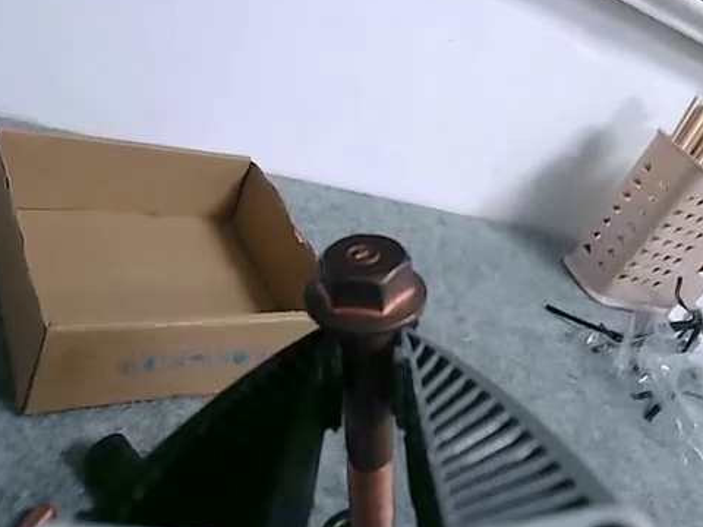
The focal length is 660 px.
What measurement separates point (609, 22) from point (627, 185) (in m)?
0.155

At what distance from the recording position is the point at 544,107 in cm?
59.6

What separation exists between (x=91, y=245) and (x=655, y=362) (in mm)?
438

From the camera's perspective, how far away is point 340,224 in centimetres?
52.5

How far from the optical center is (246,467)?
9.5 centimetres

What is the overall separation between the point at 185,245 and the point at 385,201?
226mm

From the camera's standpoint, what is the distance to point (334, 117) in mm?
530

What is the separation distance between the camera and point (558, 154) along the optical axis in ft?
2.099

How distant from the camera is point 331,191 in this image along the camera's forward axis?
22.21 inches

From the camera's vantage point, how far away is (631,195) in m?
0.619

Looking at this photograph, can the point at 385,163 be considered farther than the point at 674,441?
Yes

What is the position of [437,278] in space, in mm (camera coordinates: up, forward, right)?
(-12, 522, 68)

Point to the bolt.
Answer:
(368, 450)

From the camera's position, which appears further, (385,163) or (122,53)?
(385,163)

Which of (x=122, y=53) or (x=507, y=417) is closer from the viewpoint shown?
(x=507, y=417)

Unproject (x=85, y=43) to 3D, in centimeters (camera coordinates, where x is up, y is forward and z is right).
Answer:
(14.3, 43.5, -17.2)

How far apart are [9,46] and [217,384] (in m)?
0.265

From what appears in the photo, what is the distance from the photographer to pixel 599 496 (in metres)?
0.083
